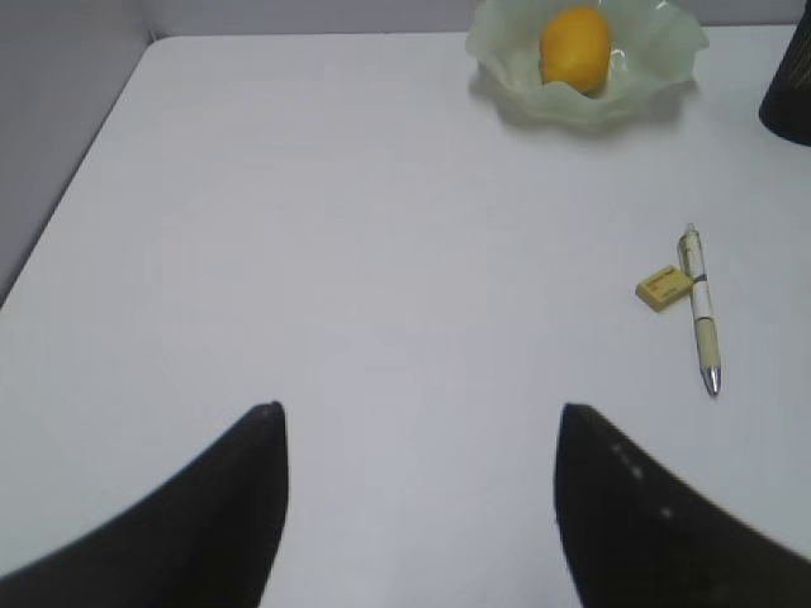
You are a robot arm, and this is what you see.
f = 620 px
Between the eraser and the pen holder, the one more in the foreground is the eraser.
The length of the eraser is about 0.034 metres.
The estimated width of the eraser is 0.023 metres.
